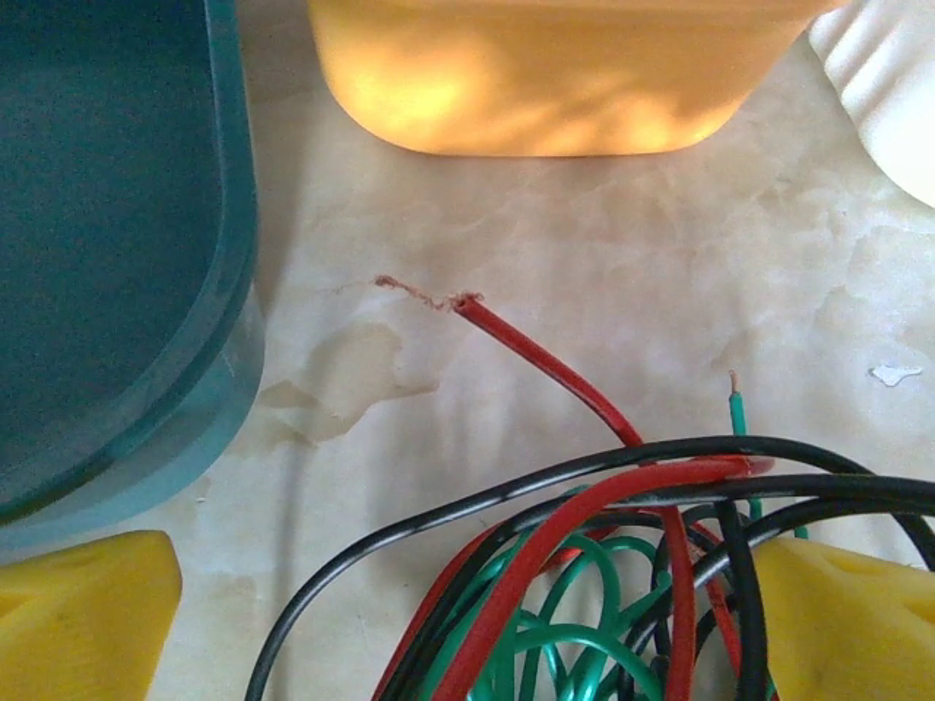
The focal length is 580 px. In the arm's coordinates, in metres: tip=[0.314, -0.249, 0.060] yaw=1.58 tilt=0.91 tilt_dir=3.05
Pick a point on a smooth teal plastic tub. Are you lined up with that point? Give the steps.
Smooth teal plastic tub: at (127, 212)
Spot straight below the gripper: (435, 584)
Error right in the image: about -0.091 m
Error up in the image: about 0.097 m
Image right, in the arm's axes = (cos(yaw), sin(yaw)) = (cos(1.58), sin(1.58)) = (-0.009, 1.000)
Image up, in the arm's axes = (-sin(yaw), cos(yaw)) = (-1.000, -0.009)
Move = error right * image right + error up * image up = -0.091 * (-0.009, 1.000) + 0.097 * (-1.000, -0.009) = (-0.096, -0.092) m
New position = tip + move = (0.314, -0.249) + (-0.096, -0.092) = (0.218, -0.341) m
Length of the move = sqrt((-0.096)^2 + (-0.092)^2) = 0.133 m
Lined up (within 0.02 m)? 0.133 >= 0.02, so no
